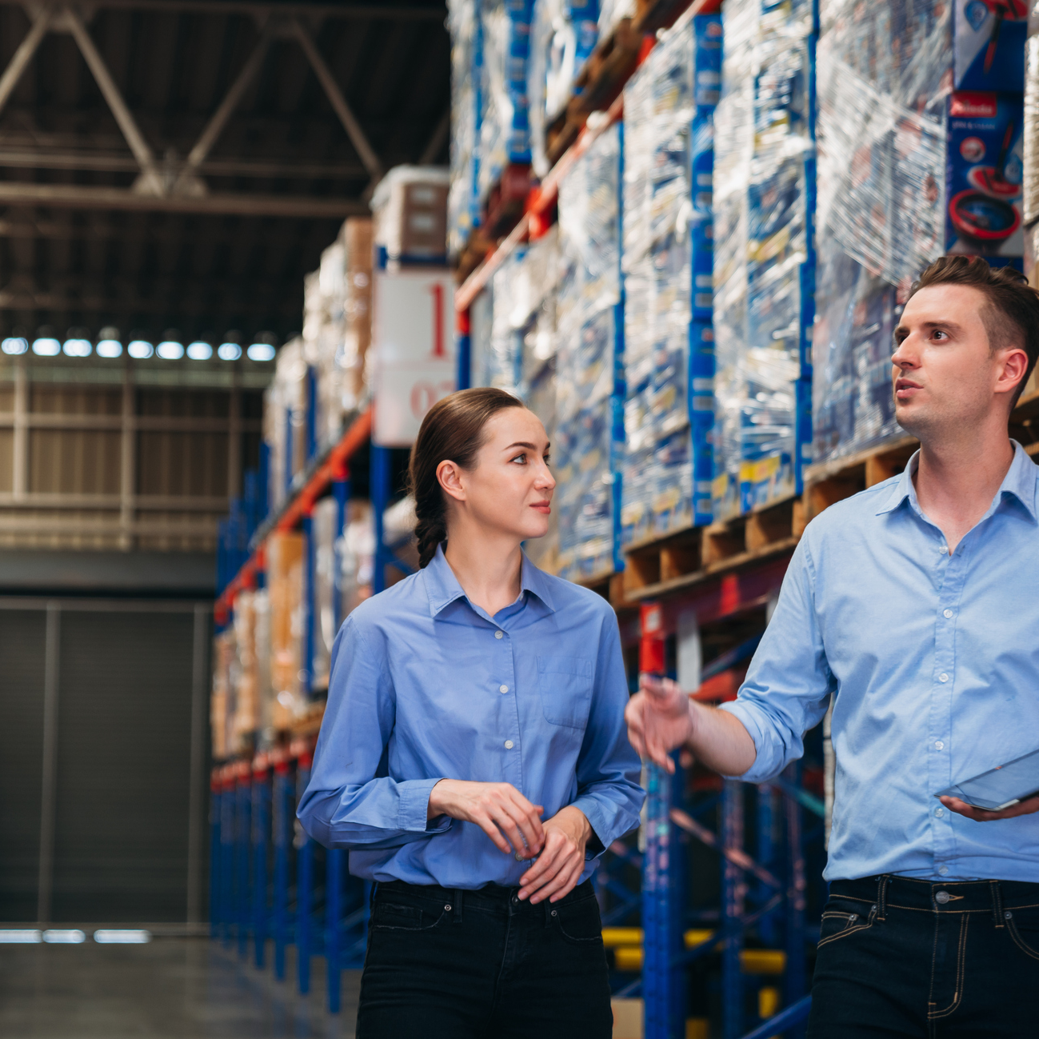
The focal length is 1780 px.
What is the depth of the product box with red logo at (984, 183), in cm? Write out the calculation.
Endpoints: (984, 91), (984, 256)
True size ≈ 36.4 cm
Apparent size = 256 − 91 = 165 px
Depth = focal length × true size / apparent size = 1780 × 36.4 / 165 = 392.7 cm
